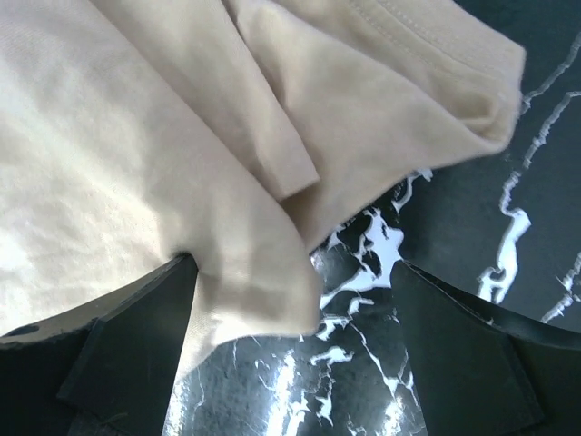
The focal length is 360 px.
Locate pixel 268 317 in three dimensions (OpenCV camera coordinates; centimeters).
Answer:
(-1.0, 3.8, 14.3)

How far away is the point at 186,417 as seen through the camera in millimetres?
228

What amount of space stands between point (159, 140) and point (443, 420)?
4.85 inches

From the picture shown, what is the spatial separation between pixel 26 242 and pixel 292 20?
0.134 metres

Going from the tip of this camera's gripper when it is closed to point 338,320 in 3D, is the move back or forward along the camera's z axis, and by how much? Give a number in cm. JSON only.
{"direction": "forward", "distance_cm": 3.5}

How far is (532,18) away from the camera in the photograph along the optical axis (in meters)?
0.127

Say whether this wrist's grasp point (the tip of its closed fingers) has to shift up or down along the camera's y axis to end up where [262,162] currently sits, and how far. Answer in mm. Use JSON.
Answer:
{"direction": "up", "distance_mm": 42}

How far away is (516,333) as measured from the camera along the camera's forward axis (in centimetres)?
7.4

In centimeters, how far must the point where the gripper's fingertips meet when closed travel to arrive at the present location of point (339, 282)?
3.8

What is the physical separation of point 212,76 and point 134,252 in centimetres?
7.5

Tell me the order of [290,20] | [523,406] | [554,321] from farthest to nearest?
1. [554,321]
2. [290,20]
3. [523,406]

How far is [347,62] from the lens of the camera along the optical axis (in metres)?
0.122

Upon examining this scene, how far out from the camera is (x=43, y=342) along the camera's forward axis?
0.063 meters

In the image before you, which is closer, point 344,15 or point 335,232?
point 344,15

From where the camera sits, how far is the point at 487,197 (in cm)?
15.1

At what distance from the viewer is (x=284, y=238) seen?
132mm

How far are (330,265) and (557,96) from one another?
4.53 inches

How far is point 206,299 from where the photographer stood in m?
0.146

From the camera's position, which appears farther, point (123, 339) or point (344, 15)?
point (344, 15)

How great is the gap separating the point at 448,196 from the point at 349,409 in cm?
13.3

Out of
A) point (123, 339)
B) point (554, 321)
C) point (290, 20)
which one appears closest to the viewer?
point (123, 339)

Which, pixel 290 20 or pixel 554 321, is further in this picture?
pixel 554 321

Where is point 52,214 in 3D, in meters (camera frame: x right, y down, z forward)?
(-0.096, -0.003, 0.140)

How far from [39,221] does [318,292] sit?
115mm

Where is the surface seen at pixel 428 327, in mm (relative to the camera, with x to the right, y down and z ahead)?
(42, 33, 110)

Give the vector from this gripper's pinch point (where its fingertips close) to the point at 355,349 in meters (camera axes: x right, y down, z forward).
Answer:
(0.034, 0.048, 0.040)

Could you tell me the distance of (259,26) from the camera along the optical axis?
12.5 centimetres
